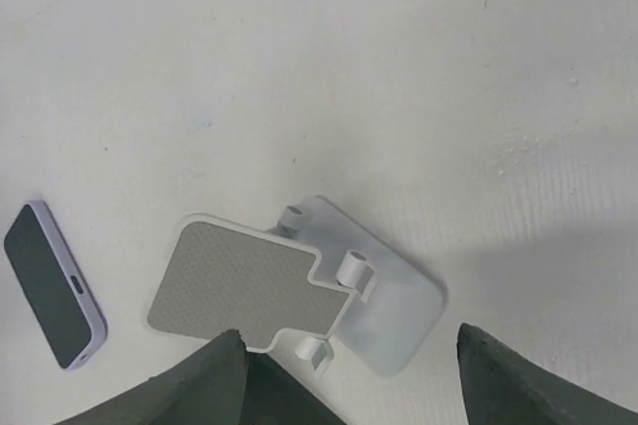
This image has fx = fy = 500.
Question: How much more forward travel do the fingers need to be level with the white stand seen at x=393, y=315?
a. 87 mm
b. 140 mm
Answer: a

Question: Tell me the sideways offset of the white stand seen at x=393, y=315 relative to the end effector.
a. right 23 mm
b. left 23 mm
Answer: a

